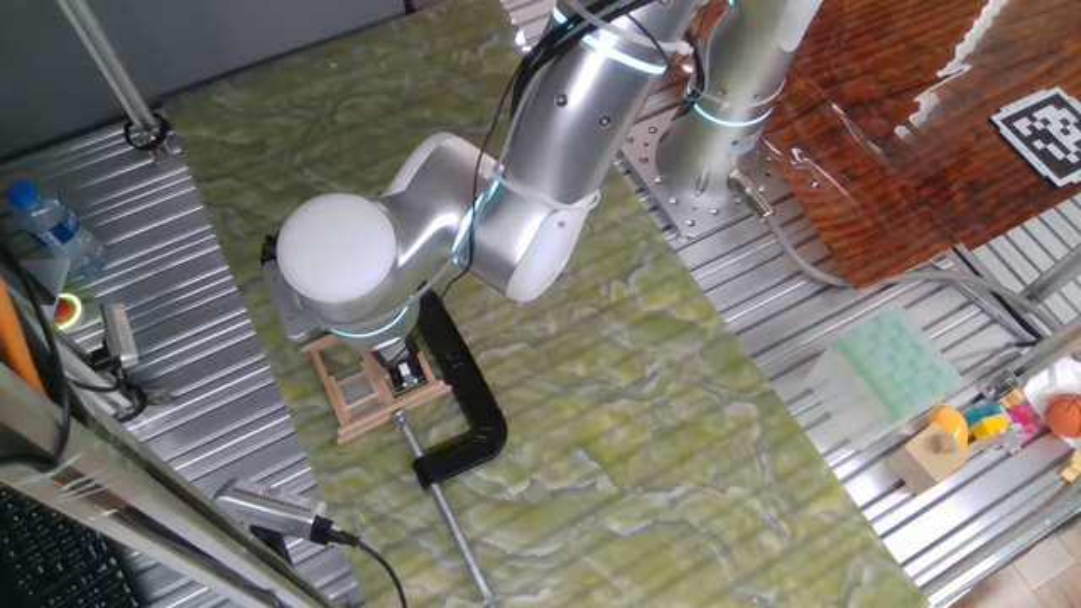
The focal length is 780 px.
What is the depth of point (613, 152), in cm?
63.8
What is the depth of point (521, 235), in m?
0.659
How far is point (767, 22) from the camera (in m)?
0.925
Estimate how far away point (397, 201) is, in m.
0.650
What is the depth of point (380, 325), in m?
0.724
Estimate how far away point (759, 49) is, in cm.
96.4
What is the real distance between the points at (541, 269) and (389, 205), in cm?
13.8
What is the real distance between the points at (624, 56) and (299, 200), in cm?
27.2
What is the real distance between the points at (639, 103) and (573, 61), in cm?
6.5
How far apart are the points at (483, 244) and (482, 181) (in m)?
0.055
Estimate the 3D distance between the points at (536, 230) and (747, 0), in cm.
46.1
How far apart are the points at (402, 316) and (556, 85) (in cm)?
28.6
